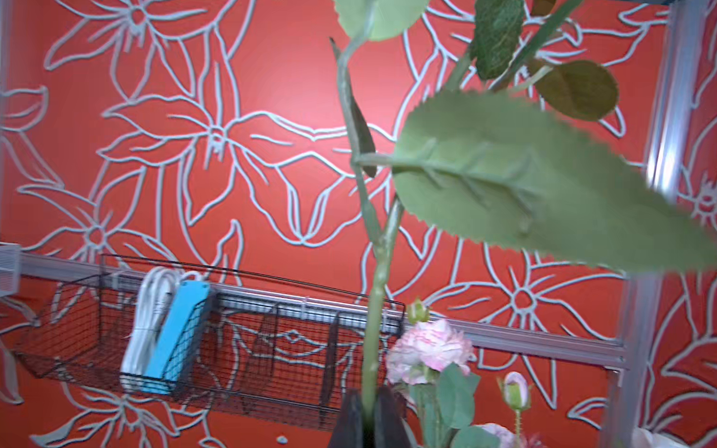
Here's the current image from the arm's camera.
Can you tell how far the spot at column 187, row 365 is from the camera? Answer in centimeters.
50.1
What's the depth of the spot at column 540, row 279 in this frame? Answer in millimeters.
549
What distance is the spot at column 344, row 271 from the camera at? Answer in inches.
23.0
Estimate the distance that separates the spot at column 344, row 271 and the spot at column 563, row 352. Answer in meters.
0.396
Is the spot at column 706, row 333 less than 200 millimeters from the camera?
No.
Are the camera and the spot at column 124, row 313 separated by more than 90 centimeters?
No.
